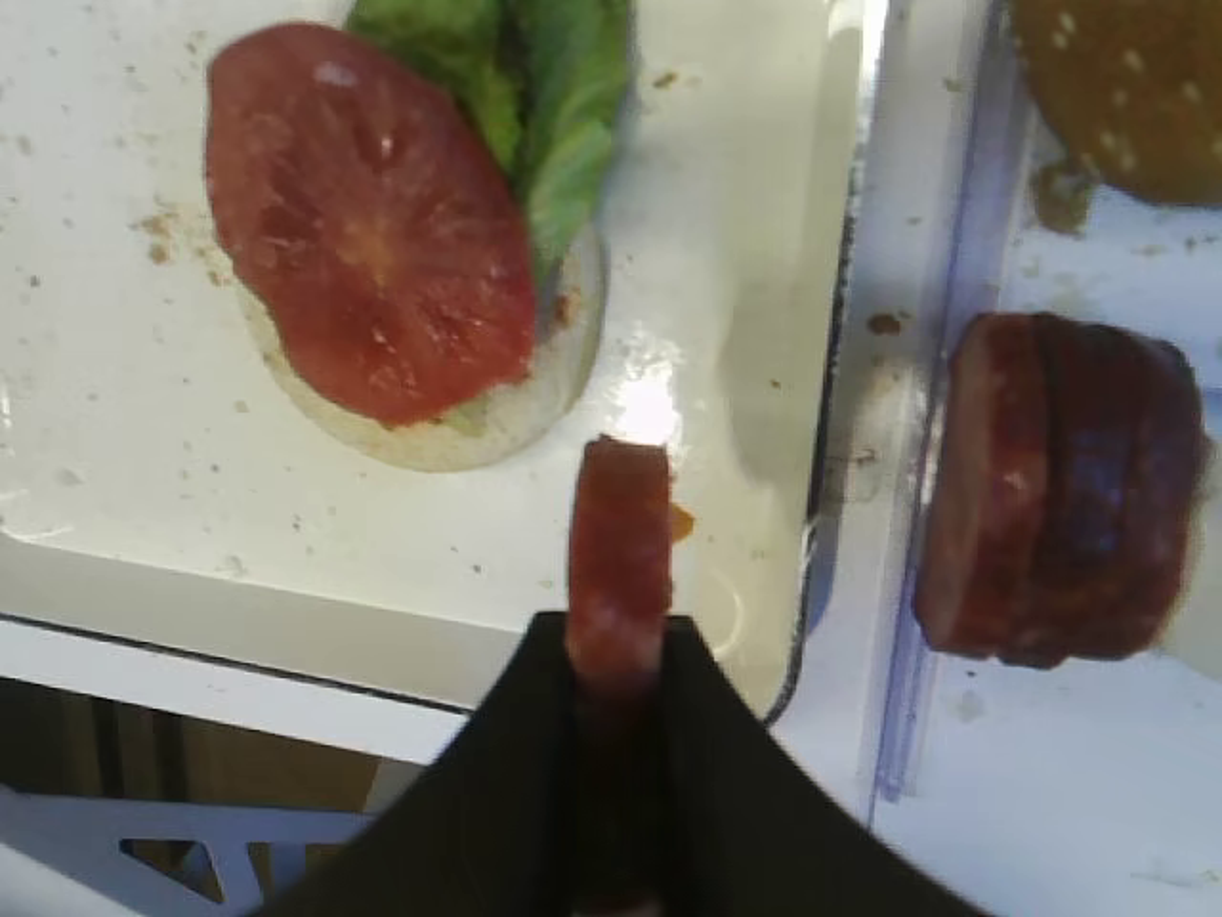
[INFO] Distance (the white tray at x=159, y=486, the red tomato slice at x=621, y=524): 20.7 centimeters
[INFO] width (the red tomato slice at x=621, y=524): 1.1 centimeters
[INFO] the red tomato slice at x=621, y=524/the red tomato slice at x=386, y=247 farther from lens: the red tomato slice at x=386, y=247
